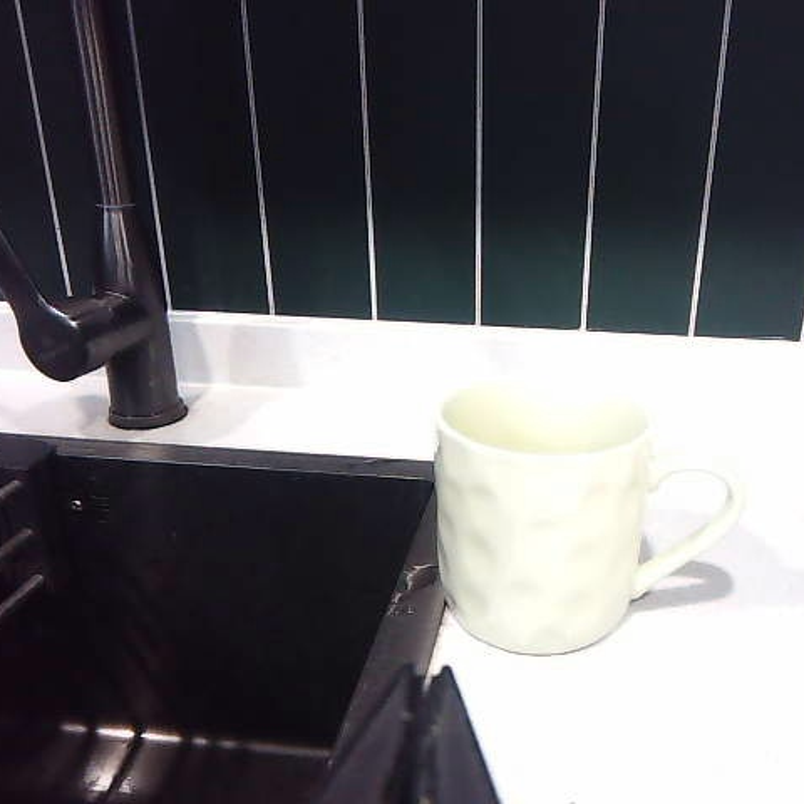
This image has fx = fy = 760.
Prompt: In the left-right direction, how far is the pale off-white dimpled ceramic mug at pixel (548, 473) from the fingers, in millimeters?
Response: 20 mm right.

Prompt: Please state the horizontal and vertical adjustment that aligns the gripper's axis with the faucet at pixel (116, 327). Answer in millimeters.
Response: 235 mm left, then 123 mm down.

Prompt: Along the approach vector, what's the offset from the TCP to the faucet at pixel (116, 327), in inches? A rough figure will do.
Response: 14 in.

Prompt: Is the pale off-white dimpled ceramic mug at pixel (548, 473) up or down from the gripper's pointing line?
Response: Down.

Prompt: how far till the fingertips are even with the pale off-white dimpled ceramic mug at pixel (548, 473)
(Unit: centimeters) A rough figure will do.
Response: 16 cm.

